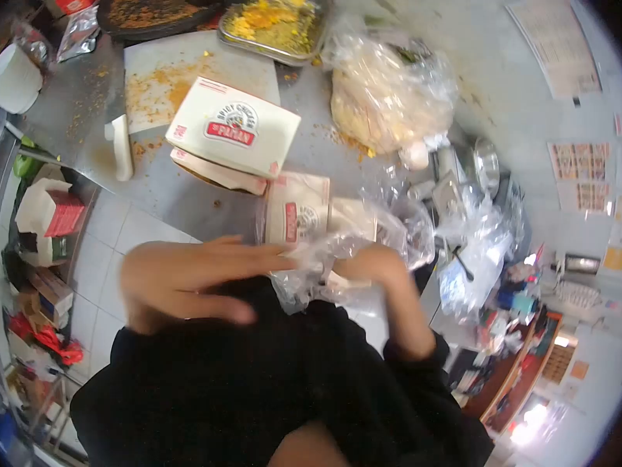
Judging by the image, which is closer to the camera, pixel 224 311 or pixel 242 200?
pixel 224 311

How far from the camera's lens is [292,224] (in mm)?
409

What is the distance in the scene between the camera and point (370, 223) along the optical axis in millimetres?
453

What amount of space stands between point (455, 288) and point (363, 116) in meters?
0.616

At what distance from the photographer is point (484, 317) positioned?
2.791 ft

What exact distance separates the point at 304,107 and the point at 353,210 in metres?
0.245

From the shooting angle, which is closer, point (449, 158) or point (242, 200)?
point (242, 200)

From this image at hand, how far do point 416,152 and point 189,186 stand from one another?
514 mm

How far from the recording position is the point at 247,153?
30.8 cm

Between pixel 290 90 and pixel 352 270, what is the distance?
15.54 inches

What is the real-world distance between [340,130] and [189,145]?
336 millimetres

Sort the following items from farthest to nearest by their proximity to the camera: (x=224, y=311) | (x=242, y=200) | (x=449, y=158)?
(x=449, y=158), (x=242, y=200), (x=224, y=311)

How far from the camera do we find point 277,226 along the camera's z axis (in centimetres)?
39.7

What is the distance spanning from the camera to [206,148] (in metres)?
0.286

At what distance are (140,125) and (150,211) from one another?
172 mm

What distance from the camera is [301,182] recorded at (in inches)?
16.14

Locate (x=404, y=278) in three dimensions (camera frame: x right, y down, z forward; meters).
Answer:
(0.113, 0.054, 0.270)

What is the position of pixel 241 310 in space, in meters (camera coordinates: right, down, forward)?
(-0.052, 0.058, 0.168)

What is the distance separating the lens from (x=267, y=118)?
311 mm

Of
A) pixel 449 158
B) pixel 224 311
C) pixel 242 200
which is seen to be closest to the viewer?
pixel 224 311

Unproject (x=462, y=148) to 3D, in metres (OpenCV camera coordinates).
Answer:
(0.526, -0.289, 0.664)

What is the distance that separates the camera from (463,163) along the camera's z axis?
66.6 centimetres
